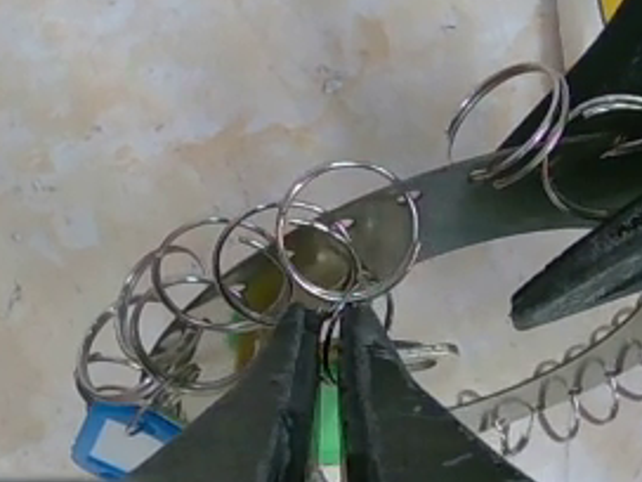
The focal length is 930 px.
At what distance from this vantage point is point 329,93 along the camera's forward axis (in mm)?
347

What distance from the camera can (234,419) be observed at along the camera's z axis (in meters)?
0.099

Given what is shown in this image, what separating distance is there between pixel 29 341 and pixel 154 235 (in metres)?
0.054

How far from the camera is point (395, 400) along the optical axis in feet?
0.345

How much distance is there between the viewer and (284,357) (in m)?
0.120

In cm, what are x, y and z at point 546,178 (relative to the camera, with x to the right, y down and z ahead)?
(3.5, -1.0, 14.5)

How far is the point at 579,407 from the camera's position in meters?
0.338

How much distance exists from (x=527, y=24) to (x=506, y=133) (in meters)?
0.052

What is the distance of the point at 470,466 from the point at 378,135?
0.268m

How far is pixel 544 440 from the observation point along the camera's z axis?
1.089ft

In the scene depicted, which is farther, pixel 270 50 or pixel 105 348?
pixel 270 50

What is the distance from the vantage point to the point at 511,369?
0.336 metres

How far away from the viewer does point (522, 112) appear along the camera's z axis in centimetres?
36.6

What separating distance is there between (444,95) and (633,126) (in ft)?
0.722

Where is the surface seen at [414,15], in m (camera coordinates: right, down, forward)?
(0.037, -0.090, 0.366)

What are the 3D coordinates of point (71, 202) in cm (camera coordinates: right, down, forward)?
(-8.4, -1.3, 31.1)

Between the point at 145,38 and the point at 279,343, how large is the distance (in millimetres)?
232

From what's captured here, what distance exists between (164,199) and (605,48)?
206 millimetres

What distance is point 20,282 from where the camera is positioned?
0.300 meters
